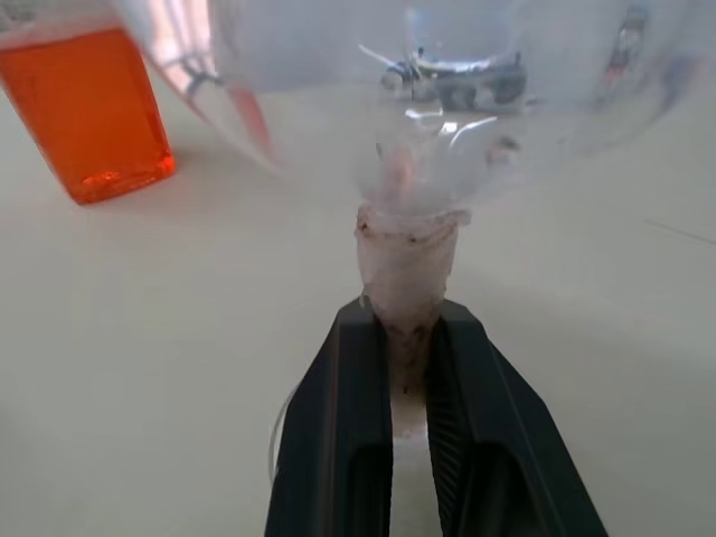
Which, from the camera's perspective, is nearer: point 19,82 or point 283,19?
point 283,19

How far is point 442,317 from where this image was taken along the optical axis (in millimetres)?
78

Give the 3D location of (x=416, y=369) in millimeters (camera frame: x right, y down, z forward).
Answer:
(12, 19, 81)

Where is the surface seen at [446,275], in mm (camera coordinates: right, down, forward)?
(16, 1, 76)

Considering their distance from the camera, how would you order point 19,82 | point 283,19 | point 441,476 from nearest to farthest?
point 441,476 < point 283,19 < point 19,82

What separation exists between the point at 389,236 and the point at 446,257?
0.011 m

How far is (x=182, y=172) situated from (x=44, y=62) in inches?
2.74

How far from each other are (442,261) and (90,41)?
19.9 cm

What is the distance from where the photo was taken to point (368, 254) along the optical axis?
7.1 centimetres

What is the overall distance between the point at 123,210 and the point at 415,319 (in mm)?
169

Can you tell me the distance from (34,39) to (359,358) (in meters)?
0.202

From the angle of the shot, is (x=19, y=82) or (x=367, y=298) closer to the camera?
(x=367, y=298)

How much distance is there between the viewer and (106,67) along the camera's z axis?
0.196m

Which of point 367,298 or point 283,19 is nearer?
point 367,298

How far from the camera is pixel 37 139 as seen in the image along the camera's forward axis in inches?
7.76

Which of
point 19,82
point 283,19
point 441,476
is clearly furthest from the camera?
point 19,82

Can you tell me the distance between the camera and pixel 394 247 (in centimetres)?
6.9

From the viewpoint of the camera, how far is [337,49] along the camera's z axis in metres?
0.095

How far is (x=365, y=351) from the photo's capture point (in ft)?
0.229

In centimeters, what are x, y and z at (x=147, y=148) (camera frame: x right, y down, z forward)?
(-10.3, -6.0, 21.9)

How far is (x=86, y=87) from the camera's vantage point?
196 mm

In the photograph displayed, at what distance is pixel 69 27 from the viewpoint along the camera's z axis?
0.183 meters
